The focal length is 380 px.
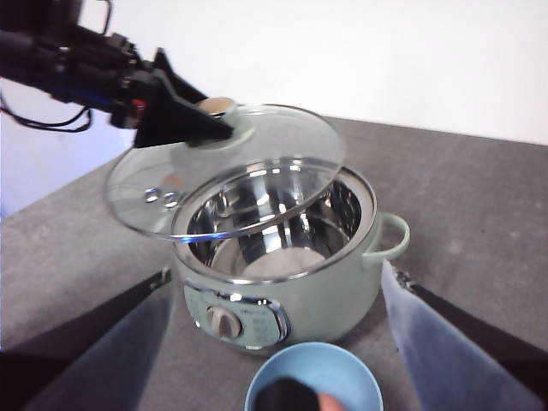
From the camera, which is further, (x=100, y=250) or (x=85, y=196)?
(x=85, y=196)

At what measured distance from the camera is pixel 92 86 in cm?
32.3

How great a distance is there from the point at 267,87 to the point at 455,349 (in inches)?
38.17

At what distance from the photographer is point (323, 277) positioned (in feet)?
1.185

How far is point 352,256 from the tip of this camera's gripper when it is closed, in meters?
0.250

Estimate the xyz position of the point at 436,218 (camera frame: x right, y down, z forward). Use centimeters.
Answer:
(23.5, 2.2, 58.6)

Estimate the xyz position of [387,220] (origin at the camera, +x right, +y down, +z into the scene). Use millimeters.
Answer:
(116, 18, 420)

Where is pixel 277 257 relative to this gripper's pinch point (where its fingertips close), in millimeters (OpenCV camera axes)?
(-4, 48, 405)

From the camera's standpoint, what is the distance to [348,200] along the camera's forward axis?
1.529ft

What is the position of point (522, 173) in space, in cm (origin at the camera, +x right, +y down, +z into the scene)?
(39.9, -5.1, 64.0)

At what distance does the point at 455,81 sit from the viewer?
0.733 meters

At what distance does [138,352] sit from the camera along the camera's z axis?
0.102 metres

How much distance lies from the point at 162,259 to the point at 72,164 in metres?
1.025

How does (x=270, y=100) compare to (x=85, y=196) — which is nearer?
(x=85, y=196)

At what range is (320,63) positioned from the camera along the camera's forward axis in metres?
0.876

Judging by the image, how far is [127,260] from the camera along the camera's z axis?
61.4 centimetres

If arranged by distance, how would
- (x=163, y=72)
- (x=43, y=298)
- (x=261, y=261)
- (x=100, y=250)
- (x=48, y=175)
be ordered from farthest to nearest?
1. (x=48, y=175)
2. (x=100, y=250)
3. (x=43, y=298)
4. (x=261, y=261)
5. (x=163, y=72)

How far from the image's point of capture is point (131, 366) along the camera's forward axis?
0.099 metres

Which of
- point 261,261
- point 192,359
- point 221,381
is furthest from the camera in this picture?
point 261,261

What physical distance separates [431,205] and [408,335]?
542 mm

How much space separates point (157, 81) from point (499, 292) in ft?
1.458

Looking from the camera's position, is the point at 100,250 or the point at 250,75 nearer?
the point at 100,250

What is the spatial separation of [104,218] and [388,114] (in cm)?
62.0

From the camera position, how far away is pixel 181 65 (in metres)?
1.095

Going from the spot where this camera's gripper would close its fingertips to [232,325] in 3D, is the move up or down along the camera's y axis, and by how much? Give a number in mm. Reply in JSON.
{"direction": "down", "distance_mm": 92}

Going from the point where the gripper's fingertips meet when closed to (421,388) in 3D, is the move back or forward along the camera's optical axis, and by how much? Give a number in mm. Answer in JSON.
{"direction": "back", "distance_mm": 28}

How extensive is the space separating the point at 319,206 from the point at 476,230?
0.233 meters
